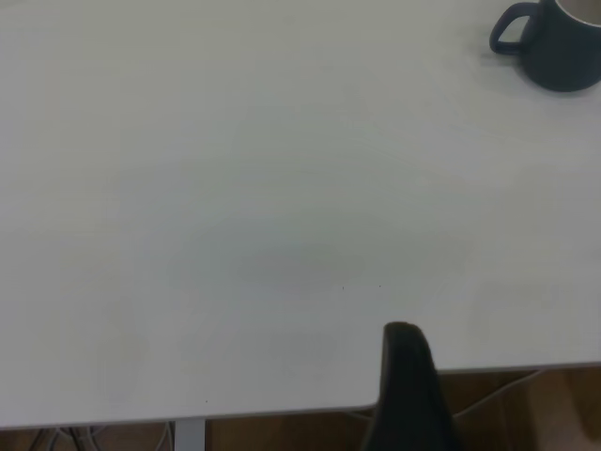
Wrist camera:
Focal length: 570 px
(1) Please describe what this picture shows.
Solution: The picture shows a mostly bare white tabletop with a dark mug at the upper right, a dark gripper part at the lower edge, and cables visible below the table.
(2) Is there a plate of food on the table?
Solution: No, there is not.
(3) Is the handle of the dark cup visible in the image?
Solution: Yes, it is visible.
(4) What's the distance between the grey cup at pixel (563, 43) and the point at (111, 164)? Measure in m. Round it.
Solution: 0.42 meters
